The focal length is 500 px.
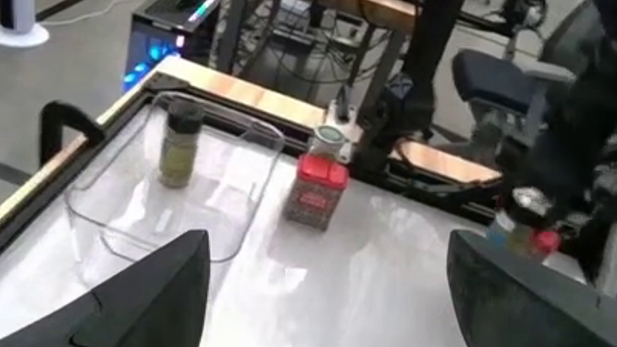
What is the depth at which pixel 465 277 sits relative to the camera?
0.099 metres

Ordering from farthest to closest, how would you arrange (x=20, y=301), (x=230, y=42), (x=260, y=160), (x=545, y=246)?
(x=230, y=42), (x=260, y=160), (x=545, y=246), (x=20, y=301)

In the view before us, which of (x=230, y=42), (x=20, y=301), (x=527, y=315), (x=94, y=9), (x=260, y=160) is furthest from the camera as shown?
(x=94, y=9)

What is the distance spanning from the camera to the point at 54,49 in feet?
7.777

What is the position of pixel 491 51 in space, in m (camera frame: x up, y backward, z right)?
(0.669, -2.750, 1.001)

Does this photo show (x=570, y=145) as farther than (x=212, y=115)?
No

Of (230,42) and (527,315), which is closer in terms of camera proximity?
(527,315)

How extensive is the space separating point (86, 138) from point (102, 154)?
1.09 inches

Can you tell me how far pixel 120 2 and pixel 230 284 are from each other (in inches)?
115.44

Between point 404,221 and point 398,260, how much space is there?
0.087 metres

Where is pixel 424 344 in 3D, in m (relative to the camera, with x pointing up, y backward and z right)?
(-0.195, -0.573, 0.131)

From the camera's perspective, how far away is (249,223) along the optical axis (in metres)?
0.641

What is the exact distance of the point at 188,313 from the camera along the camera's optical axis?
0.292 feet

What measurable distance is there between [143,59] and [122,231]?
1.462 meters

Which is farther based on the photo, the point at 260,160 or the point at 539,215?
the point at 260,160

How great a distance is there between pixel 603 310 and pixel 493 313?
0.068 feet

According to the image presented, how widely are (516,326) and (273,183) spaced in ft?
2.106

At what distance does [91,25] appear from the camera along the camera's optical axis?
2.673 metres

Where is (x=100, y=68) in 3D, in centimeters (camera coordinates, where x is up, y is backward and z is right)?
(51.1, -236.7, -101.2)

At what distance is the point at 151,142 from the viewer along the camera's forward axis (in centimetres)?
70.7

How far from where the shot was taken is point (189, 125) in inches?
23.71

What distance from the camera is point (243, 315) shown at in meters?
0.528

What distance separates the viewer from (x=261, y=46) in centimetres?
249.7
